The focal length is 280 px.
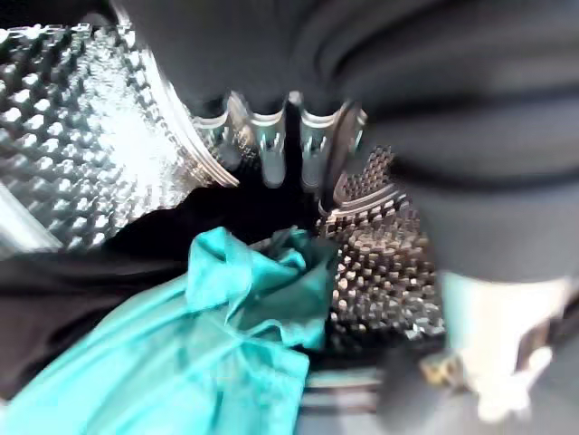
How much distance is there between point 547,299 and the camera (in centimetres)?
6.5

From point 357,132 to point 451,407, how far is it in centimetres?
11.5

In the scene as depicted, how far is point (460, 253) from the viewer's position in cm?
6.7

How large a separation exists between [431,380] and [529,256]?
0.060 m

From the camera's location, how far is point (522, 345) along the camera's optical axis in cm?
7.4

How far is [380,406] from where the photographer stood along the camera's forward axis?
11.6cm

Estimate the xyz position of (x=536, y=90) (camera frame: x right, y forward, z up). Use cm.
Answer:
(3.7, 4.3, 2.2)

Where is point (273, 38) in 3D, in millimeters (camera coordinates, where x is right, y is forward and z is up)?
(-5, 62, 43)

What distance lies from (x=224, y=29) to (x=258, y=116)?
54 mm

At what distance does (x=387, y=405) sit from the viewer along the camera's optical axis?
113 millimetres

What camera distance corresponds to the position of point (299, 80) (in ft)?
0.248

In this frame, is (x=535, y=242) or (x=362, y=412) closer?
(x=535, y=242)

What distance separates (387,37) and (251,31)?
3.1 cm

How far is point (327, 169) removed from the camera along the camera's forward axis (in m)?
0.160

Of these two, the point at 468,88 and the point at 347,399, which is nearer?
the point at 468,88

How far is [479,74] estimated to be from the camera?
44 millimetres

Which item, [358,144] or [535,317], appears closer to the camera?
[535,317]
